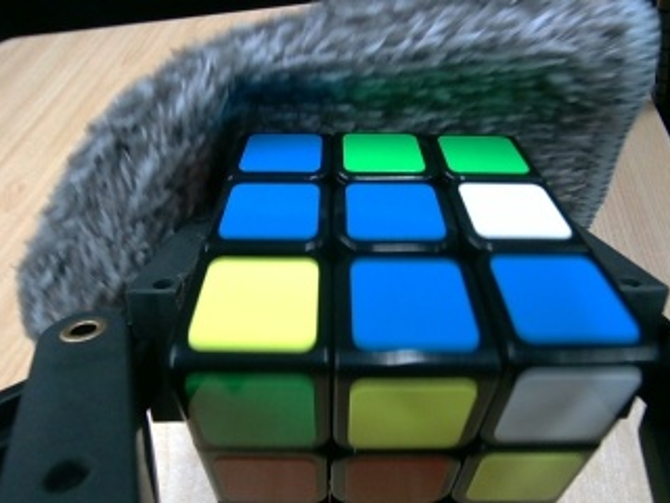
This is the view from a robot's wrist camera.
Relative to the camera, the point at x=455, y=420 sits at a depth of 6.8 cm.
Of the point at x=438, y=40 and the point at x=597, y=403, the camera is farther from the point at x=438, y=40.
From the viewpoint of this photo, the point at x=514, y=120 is 9.6 cm away.
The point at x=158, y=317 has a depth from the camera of 7.6 cm.
